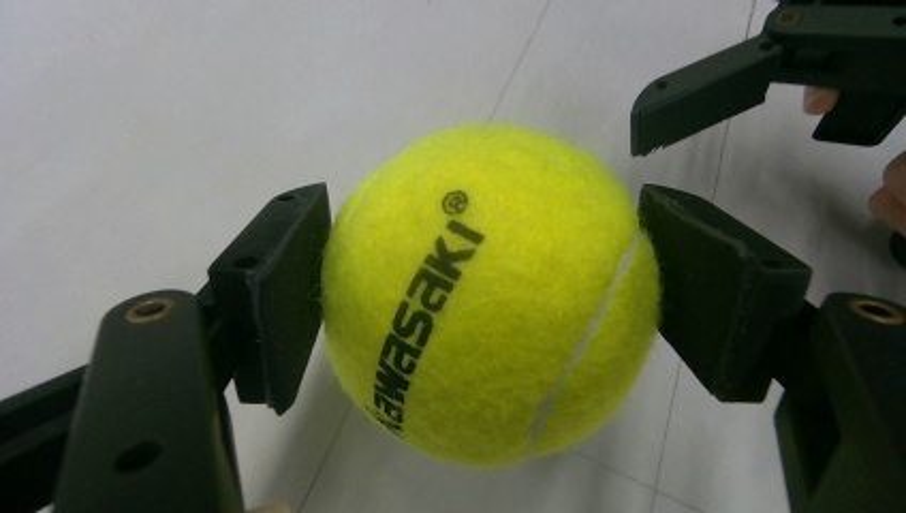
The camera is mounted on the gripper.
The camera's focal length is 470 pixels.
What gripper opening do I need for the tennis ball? 0.054 meters
